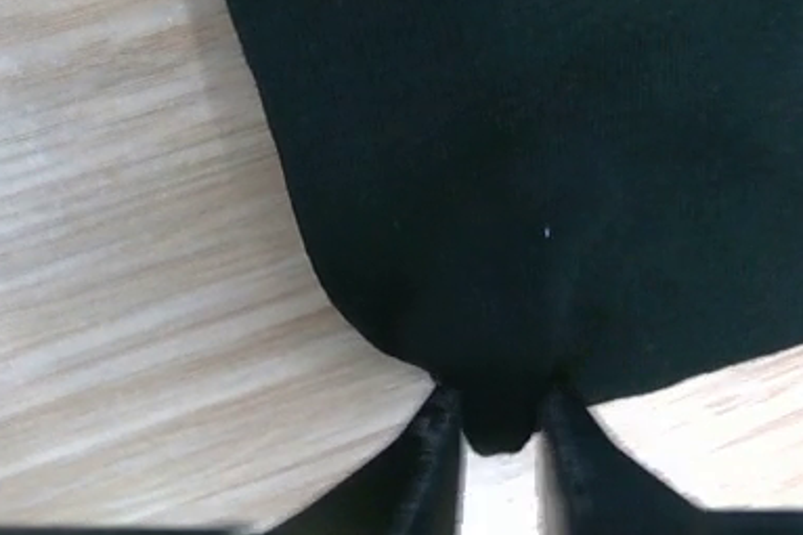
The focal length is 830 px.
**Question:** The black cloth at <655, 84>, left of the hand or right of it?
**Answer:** right

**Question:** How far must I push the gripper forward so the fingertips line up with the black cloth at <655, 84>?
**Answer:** 1.4 inches

